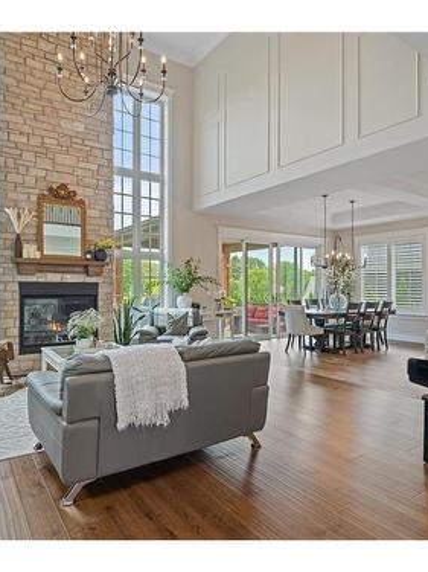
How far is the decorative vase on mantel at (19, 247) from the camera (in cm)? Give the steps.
Edge pixels: (18, 233), (18, 258)
Actual size ≈ 37.7 cm
Apparent size = 258 - 233 = 25 px
Focal length ≈ 380 px
Depth = focal length * actual size / apparent size = 380 * 37.7 / 25 = 573.0 cm
